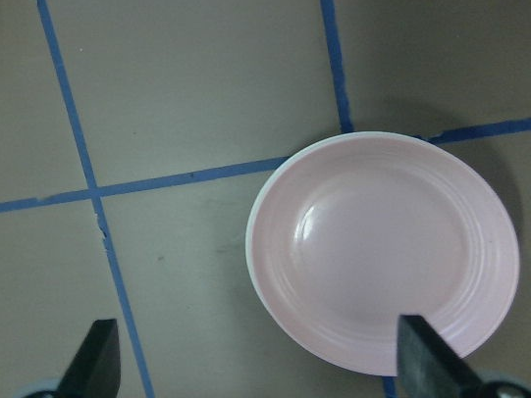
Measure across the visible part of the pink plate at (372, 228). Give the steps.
Actual size ≈ 20.2 cm
Edge pixels: (254, 285), (508, 217)
Size in pixels = sqrt((508 - 254)^2 + (285 - 217)^2) = 263 px
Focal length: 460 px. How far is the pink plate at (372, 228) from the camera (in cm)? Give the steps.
Depth = focal length * actual size / size in pixels = 460 * 20.2 / 263 = 35.3 cm
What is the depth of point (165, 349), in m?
0.466
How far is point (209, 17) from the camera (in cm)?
38.0
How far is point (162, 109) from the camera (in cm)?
40.8
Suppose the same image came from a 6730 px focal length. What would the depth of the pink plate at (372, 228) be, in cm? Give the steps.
Depth = focal length * actual size / size in pixels = 6730 * 20.2 / 263 = 516.9 cm
